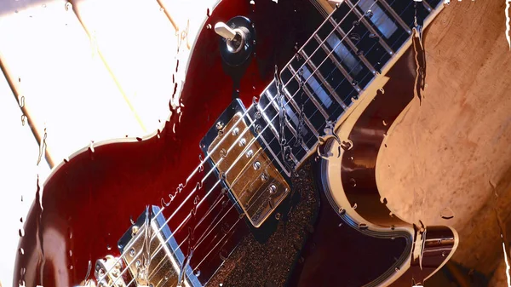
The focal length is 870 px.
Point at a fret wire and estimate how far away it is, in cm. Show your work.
Pixel: (336, 63)
Endpoints: (314, 35), (359, 90)
Span in the image = sqrt((359 - 314)^2 + (90 - 35)^2) = 71 px
True span ≈ 5.3 cm
Distance from the camera = focal length * true span / span in the image = 870 * 5.3 / 71 = 64.9 cm
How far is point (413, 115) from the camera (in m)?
0.63
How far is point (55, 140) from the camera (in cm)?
89.2
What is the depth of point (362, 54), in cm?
63.2
